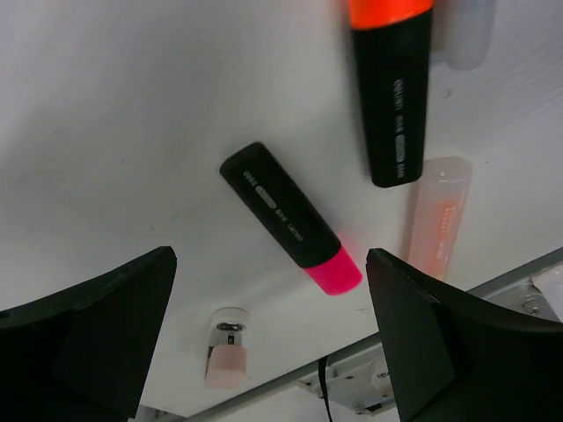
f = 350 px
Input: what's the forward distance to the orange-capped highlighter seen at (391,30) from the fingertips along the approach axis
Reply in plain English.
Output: The fingertips would come level with the orange-capped highlighter seen at (391,30) after a forward move of 0.033 meters.
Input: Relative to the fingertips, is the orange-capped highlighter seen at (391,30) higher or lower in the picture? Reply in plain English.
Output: In the picture, the orange-capped highlighter seen at (391,30) appears higher than the fingertips.
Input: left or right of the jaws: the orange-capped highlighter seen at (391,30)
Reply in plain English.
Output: Relative to the gripper, the orange-capped highlighter seen at (391,30) is on the right.
